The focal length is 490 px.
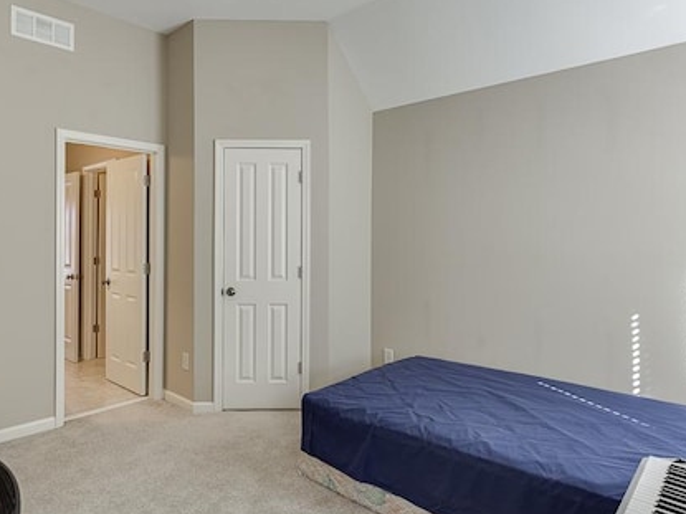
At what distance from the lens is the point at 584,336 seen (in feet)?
10.3

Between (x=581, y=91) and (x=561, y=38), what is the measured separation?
34cm

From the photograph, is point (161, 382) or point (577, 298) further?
point (161, 382)

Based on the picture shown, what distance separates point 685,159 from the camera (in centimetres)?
280

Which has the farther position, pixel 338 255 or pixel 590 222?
pixel 338 255

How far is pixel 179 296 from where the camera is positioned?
3.75m

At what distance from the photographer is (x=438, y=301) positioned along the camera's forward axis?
3755 mm

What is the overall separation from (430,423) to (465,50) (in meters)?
2.39

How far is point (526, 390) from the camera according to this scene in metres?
2.93

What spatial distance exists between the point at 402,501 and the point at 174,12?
3.42 m

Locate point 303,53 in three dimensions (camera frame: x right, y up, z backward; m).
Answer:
(-0.31, 1.53, -3.63)

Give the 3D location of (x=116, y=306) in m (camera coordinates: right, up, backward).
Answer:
(-2.01, -0.44, -4.22)

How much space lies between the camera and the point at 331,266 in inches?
148

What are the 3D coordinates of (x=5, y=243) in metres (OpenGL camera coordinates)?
(-2.16, 0.08, -2.97)

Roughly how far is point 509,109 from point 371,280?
163cm

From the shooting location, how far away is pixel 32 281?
312cm

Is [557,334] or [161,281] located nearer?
[557,334]

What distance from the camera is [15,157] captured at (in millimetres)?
2985

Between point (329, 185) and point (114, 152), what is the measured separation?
7.70ft

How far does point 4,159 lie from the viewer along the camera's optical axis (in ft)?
9.62

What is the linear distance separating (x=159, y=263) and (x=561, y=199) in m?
2.91
